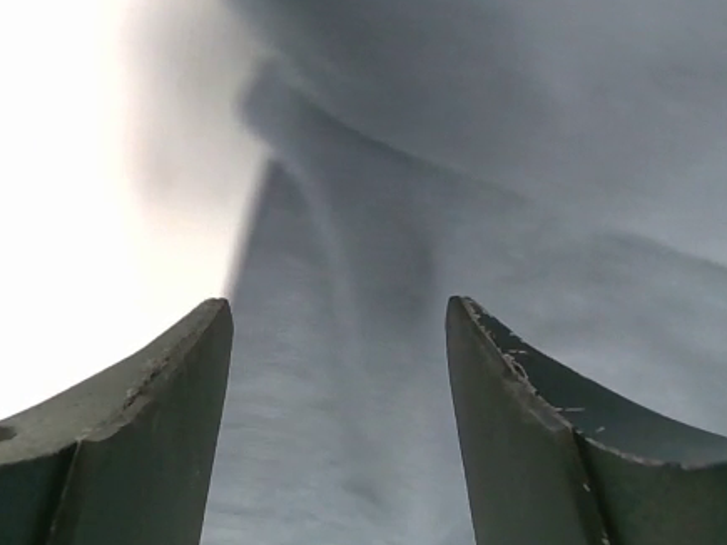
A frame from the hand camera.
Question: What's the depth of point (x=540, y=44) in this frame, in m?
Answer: It's roughly 0.165 metres from the lens.

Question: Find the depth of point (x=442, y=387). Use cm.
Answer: 19.4 centimetres.

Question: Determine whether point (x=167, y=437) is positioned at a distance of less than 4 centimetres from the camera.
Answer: No.

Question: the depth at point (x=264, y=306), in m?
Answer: Depth: 0.182 metres.

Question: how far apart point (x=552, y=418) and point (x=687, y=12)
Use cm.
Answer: It comes to 12.9 centimetres.

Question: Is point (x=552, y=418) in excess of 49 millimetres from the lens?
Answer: Yes.

